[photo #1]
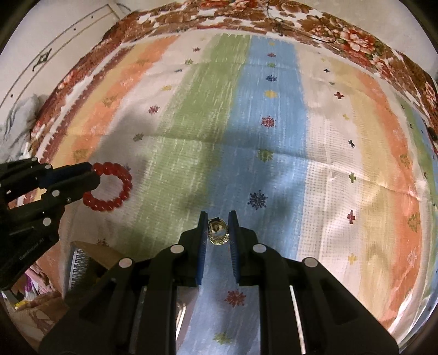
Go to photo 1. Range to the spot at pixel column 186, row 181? The spot at pixel column 186, row 181 sits about 209 millimeters away.
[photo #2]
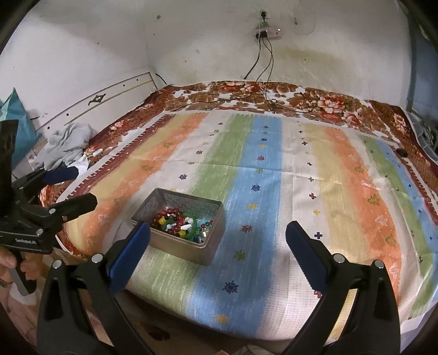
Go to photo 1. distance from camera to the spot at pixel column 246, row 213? Close to 188 millimeters.
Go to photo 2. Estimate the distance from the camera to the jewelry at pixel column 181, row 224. I'd estimate 303 millimeters.
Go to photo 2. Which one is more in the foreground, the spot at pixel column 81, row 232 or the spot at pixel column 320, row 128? The spot at pixel column 81, row 232 is the nearer one.
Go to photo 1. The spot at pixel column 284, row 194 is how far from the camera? I'd say 191 millimeters.
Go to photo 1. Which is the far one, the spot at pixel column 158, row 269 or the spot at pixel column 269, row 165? That's the spot at pixel column 269, row 165.
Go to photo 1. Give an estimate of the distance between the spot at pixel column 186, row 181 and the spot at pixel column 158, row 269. It comes to 151 millimeters.
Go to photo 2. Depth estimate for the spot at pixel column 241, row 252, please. The depth is 263 millimeters.
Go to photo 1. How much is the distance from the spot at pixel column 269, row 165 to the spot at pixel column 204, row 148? I'd say 87 millimeters.
